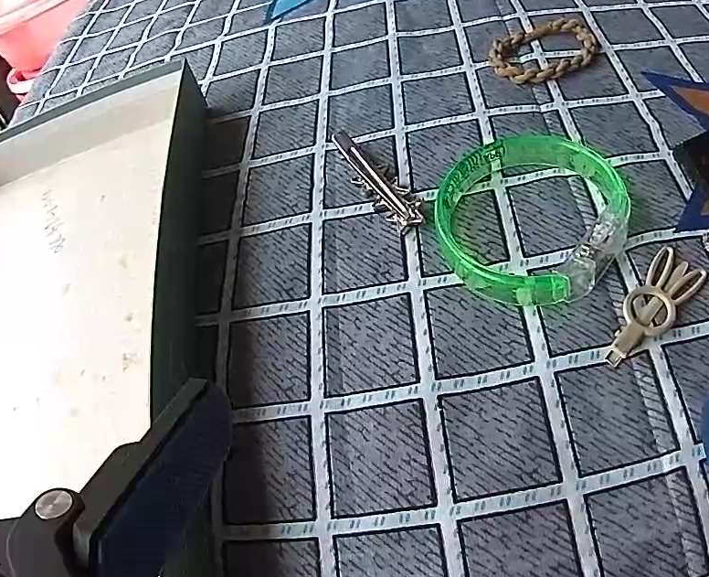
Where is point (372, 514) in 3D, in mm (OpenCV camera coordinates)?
(3, 72, 170)

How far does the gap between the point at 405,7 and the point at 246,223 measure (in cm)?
18.0

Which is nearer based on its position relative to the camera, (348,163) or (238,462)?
(238,462)

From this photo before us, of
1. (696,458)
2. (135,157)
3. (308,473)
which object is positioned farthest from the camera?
(135,157)

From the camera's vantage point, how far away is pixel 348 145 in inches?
9.70

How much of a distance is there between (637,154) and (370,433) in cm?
16.2

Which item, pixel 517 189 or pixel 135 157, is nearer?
pixel 517 189

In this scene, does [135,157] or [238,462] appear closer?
[238,462]

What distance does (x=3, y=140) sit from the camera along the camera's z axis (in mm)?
303

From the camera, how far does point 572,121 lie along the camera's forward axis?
9.35 inches

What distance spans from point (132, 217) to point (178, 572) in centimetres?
17.5

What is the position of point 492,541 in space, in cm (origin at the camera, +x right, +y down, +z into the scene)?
(3.8, 7.8, 15.6)

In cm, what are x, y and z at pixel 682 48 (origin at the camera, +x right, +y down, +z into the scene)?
(17.7, -13.0, 25.0)

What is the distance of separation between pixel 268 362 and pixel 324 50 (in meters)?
0.197

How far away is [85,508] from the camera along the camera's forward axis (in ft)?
0.246

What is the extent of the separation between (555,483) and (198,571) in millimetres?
116

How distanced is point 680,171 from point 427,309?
0.413 ft

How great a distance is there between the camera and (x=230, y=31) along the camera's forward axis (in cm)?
35.8

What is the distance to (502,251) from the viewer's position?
21.0cm

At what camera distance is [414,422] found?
0.182m

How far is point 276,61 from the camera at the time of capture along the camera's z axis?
0.321 m

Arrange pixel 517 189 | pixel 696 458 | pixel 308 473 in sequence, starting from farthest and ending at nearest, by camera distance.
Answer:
pixel 517 189 > pixel 308 473 > pixel 696 458

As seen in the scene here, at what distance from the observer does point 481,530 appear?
0.159 m
